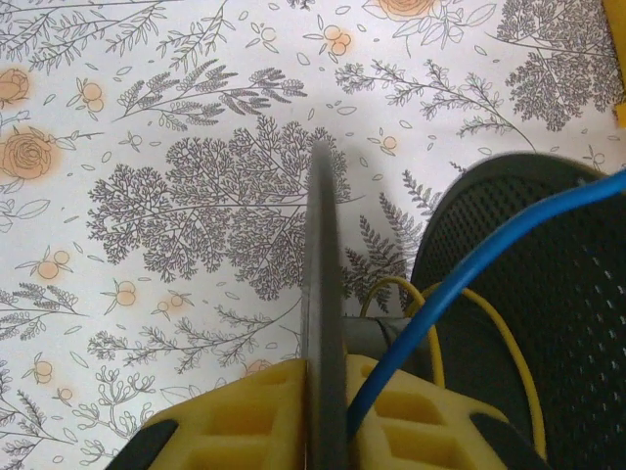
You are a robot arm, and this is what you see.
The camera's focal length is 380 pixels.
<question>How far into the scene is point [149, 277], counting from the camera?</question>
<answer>I'd estimate 227 mm.</answer>
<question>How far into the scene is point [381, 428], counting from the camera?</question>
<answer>I'd estimate 61 mm.</answer>
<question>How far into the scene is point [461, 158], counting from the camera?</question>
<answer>I'd estimate 231 mm.</answer>
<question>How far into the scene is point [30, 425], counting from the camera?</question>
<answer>I'd estimate 231 mm.</answer>
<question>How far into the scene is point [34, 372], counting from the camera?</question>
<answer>I'd estimate 229 mm.</answer>
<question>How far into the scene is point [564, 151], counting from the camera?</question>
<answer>I'd estimate 233 mm.</answer>
